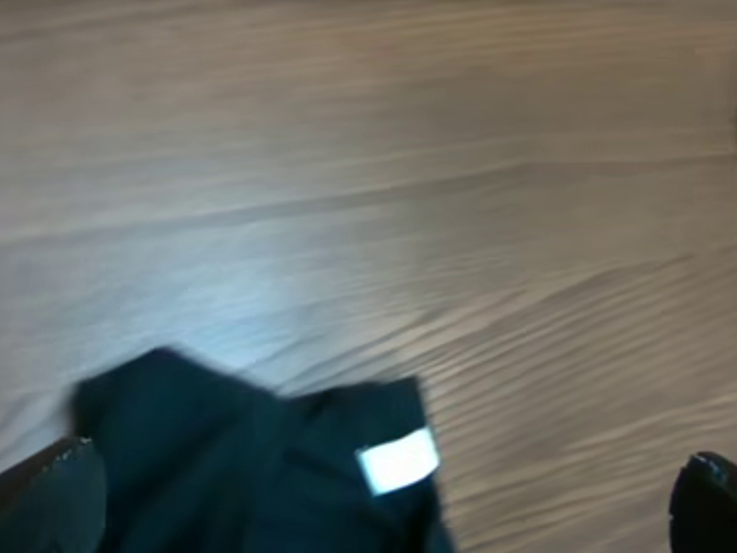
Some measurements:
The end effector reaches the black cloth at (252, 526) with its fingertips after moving 8 cm to the left, 23 cm down and 19 cm forward.
